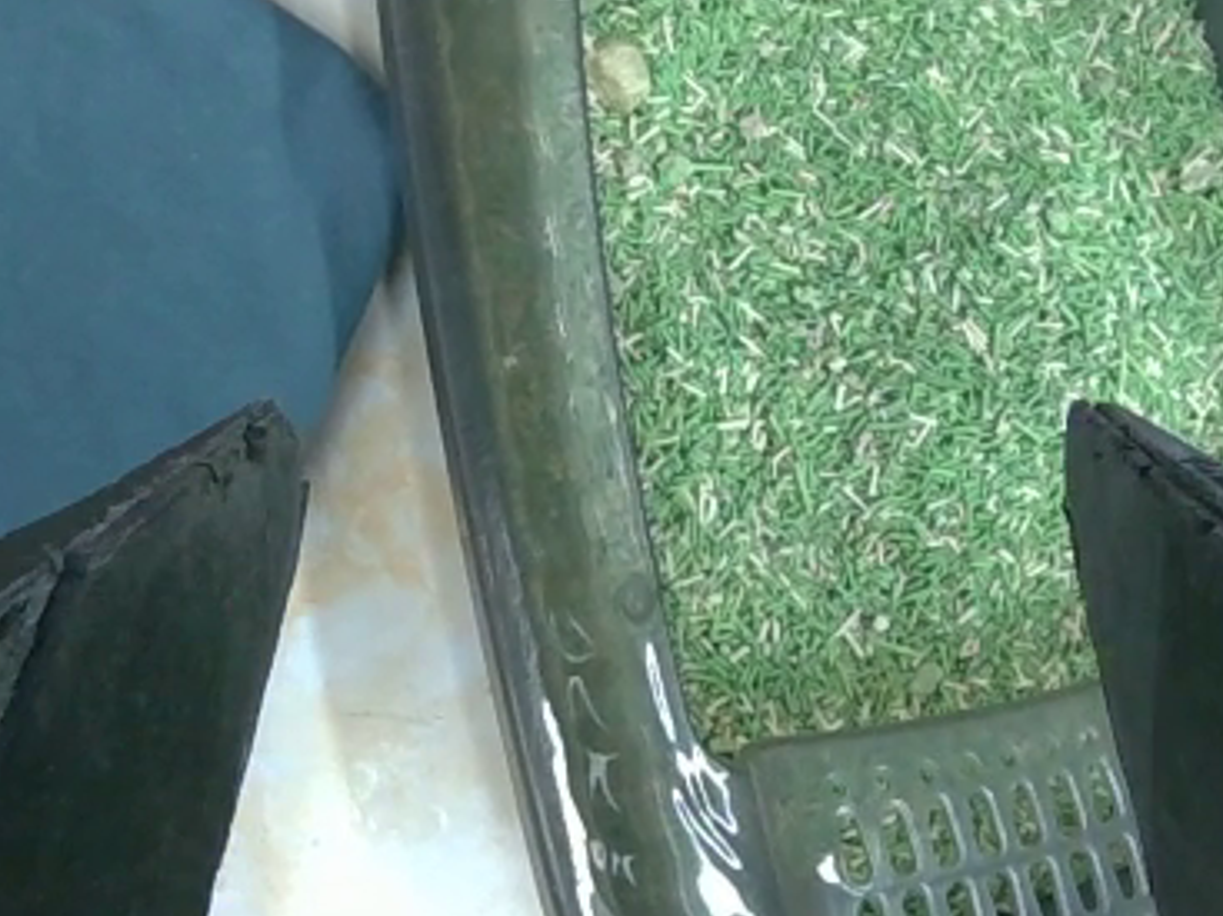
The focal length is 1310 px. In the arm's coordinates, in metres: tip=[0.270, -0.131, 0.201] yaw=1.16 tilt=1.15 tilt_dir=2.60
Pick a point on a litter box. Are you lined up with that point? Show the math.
Litter box: at (914, 894)
Where the gripper would land if it went straight down: (534, 508)
Offset right in the image ≈ 0.080 m
Offset up in the image ≈ -0.073 m
Image right, in the arm's axes = (cos(yaw), sin(yaw)) = (cos(1.16), sin(1.16)) = (0.399, 0.917)
Image up, in the arm's axes = (-sin(yaw), cos(yaw)) = (-0.917, 0.399)
Move = offset right × image right + offset up × image up = 0.080 × (0.399, 0.917) + (-0.073) × (-0.917, 0.399) = (0.099, 0.044) m
New position = tip + move = (0.270, -0.131) + (0.099, 0.044) = (0.369, -0.087) m
Length of the move = √(0.099² + 0.044²) = 0.108 m
Lined up (within 0.02 m)? 0.108 ≥ 0.02, so no
